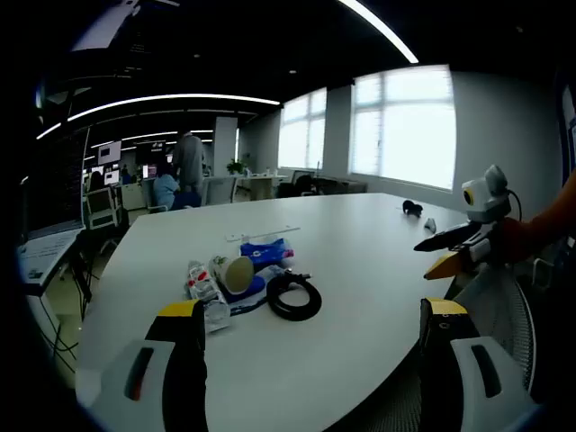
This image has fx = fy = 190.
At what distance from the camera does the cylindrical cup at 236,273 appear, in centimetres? Around 32.4 centimetres
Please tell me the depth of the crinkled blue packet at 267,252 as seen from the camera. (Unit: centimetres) Around 47.4 centimetres
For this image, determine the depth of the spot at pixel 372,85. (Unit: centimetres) Around 242.6 centimetres
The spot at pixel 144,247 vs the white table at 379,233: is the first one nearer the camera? Yes
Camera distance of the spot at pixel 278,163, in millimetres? Around 4828 millimetres
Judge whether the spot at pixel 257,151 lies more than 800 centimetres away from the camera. No
